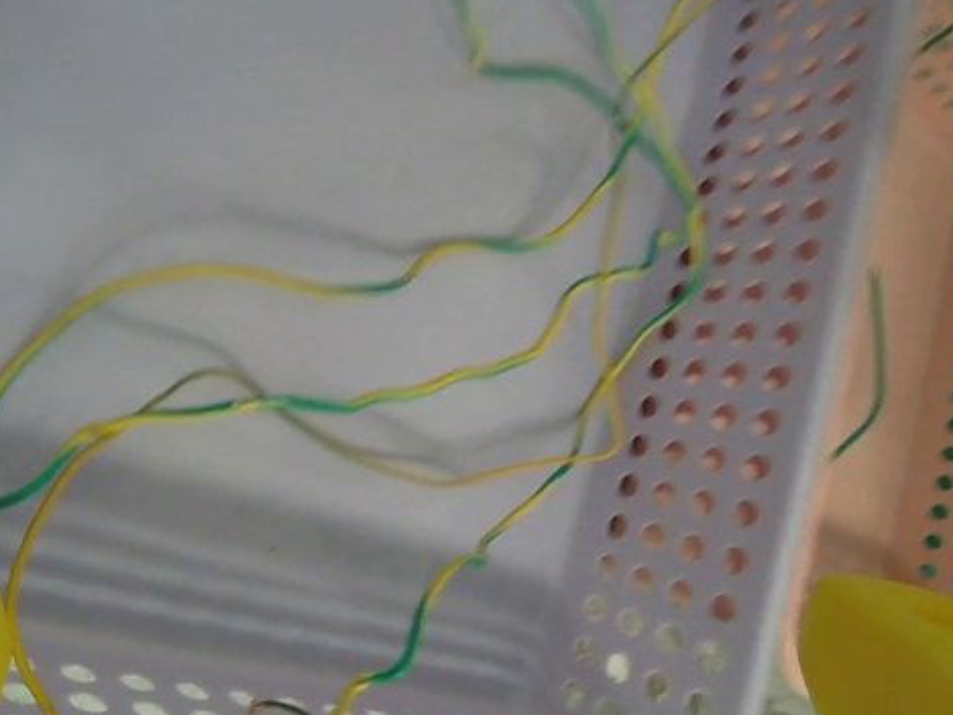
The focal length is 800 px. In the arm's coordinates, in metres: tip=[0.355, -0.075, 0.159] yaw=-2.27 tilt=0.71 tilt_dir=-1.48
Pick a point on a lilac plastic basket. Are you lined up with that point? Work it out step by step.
Lilac plastic basket: at (137, 35)
Spot straight below the gripper: (126, 467)
Error right in the image ≈ 0.001 m
Error up in the image ≈ 0.118 m
Image right, in the arm's axes = (cos(yaw), sin(yaw)) = (cos(-2.27), sin(-2.27)) = (-0.644, -0.765)
Image up, in the arm's axes = (-sin(yaw), cos(yaw)) = (0.765, -0.644)
Move = error right × image right + error up × image up = 0.001 × (-0.644, -0.765) + 0.118 × (0.765, -0.644) = (0.090, -0.077) m
New position = tip + move = (0.355, -0.075) + (0.090, -0.077) = (0.445, -0.152) m
Length of the move = √(0.090² + (-0.077)²) = 0.118 m
Lined up (within 0.02 m)? 0.118 ≥ 0.02, so no
